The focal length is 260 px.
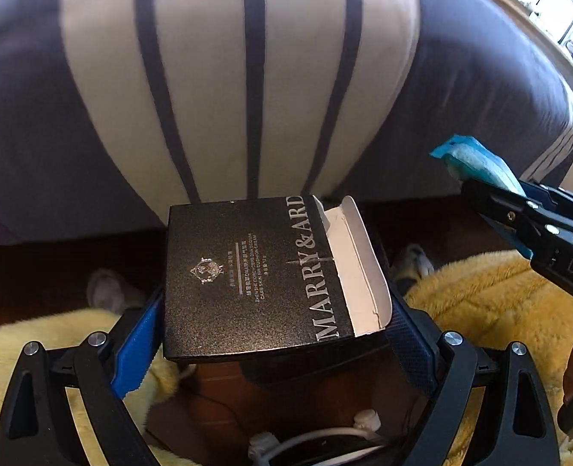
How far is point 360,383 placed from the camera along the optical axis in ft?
1.49

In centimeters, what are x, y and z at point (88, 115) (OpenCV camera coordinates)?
(-11.5, -6.6, 10.9)

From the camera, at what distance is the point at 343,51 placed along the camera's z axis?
117 mm

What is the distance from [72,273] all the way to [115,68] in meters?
0.50

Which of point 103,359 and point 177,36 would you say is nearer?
point 103,359

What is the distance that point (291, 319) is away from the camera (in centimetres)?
9.1

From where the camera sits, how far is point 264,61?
11.6cm

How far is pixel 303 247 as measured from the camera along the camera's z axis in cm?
10.8

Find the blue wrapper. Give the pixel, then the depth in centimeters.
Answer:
(477, 163), 11.9 centimeters

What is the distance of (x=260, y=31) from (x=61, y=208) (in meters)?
0.23

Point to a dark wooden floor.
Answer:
(19, 275)

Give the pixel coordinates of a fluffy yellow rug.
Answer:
(485, 300)

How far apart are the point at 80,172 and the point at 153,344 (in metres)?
0.15

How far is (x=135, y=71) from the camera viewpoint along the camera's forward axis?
0.326 feet

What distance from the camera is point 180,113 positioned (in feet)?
0.43

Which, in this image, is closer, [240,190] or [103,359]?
[103,359]

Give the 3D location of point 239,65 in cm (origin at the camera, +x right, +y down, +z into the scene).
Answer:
(-2.4, -8.6, 11.5)

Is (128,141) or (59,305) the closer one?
(128,141)

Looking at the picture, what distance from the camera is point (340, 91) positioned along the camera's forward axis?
5.63 inches

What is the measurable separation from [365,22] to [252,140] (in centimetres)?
10.7
